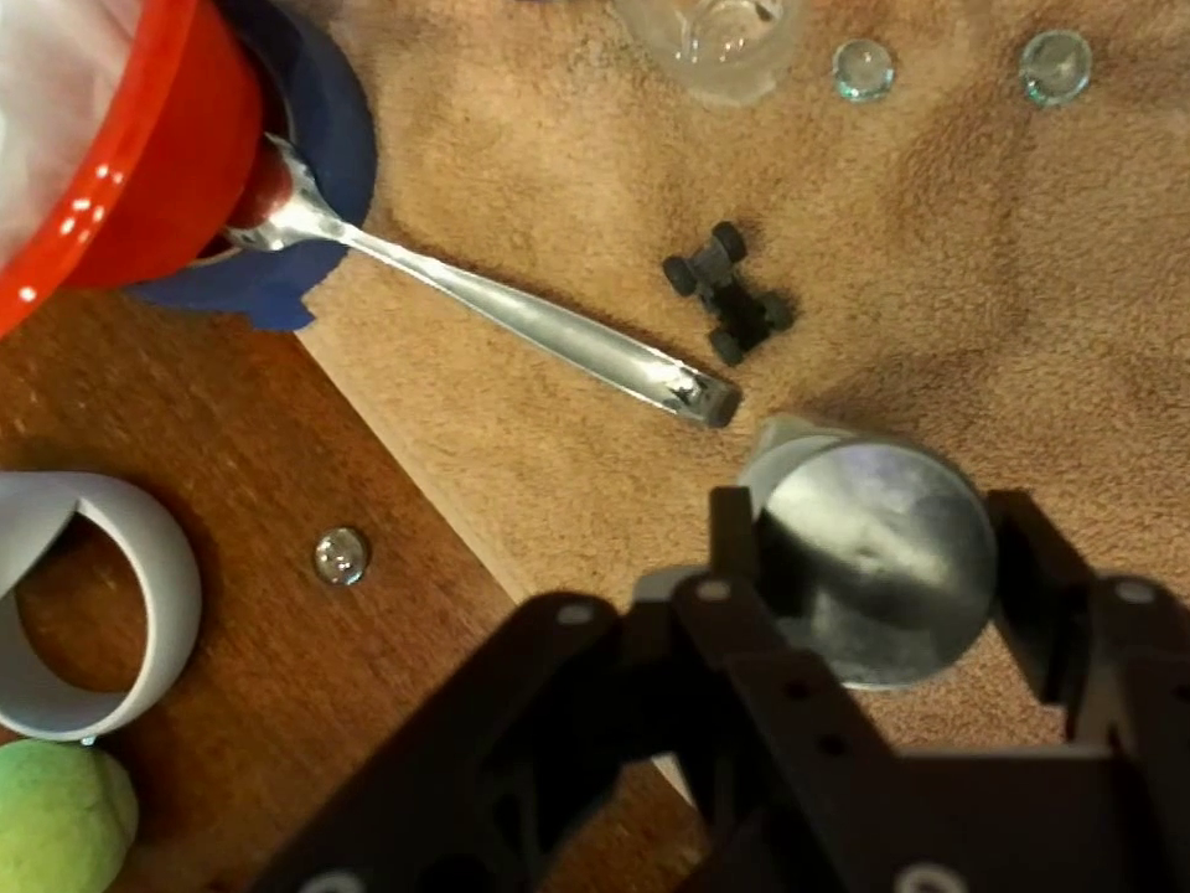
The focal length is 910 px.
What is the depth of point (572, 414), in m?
0.306
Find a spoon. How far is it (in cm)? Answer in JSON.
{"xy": [280, 218], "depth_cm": 29.4}
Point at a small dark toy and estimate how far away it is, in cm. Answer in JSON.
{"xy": [699, 274], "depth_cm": 28.7}
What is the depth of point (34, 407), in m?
0.350
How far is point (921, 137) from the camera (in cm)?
27.9
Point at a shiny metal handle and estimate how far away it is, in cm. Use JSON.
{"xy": [627, 364], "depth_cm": 29.5}
